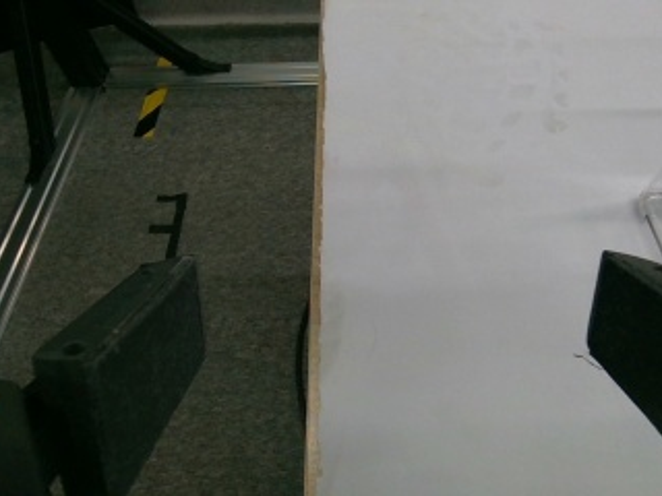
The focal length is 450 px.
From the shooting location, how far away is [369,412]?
0.154 meters

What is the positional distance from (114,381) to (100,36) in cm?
155.3

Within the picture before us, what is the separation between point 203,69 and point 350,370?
1221 mm

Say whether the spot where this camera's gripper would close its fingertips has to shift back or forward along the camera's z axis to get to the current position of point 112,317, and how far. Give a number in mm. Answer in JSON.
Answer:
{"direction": "back", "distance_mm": 41}

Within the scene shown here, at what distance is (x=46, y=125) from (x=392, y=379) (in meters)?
1.147

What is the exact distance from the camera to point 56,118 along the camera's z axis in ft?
3.749

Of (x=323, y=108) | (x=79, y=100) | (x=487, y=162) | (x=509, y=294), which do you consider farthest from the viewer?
(x=79, y=100)

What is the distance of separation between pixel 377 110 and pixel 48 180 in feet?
3.410

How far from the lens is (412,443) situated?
148mm

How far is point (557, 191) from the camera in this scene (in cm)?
20.4

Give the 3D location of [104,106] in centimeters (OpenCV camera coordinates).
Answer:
(-58.7, -36.8, 117.8)

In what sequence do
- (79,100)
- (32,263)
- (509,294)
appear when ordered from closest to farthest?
(509,294) < (32,263) < (79,100)

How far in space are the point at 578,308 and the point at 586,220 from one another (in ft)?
0.152

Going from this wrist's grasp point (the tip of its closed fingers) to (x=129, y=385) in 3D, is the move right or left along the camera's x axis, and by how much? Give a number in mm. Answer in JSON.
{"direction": "left", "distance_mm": 45}

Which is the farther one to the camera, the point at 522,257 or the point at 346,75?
the point at 346,75

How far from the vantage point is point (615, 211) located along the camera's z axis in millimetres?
196

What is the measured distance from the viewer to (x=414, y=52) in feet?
0.871

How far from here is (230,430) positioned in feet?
2.417

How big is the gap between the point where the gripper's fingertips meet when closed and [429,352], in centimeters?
6.6

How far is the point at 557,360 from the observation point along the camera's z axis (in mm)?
161

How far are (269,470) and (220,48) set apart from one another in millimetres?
1122

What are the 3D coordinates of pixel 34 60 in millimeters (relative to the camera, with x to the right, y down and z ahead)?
(-653, -413, 1003)

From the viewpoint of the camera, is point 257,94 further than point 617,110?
Yes

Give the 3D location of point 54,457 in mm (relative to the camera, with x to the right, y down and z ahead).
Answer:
(-38, 29, 63)

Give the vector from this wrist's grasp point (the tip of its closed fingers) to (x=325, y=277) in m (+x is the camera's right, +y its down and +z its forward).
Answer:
(-0.017, 0.006, 0.073)

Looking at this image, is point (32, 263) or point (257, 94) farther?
point (257, 94)

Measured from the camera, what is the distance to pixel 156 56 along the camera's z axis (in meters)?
1.287
